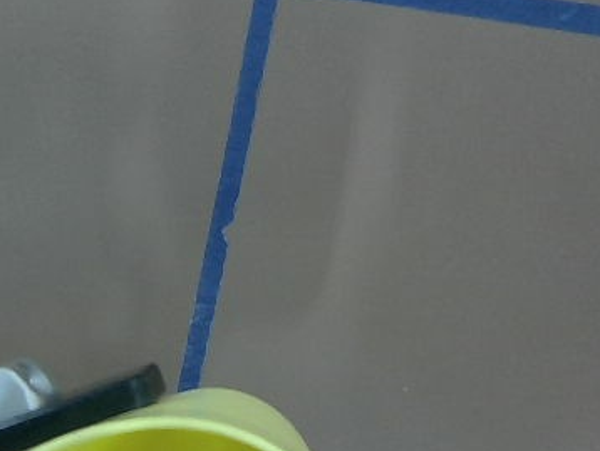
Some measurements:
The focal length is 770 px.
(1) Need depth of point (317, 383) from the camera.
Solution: Looks like 12.3 in.
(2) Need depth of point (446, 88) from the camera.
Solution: Looks like 11.1 in.
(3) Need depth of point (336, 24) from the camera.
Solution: Looks like 11.5 in.
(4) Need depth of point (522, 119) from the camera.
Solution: Looks like 10.9 in.
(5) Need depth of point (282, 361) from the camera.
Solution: Looks like 12.4 in.
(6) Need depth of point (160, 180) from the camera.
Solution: Looks like 12.7 in.
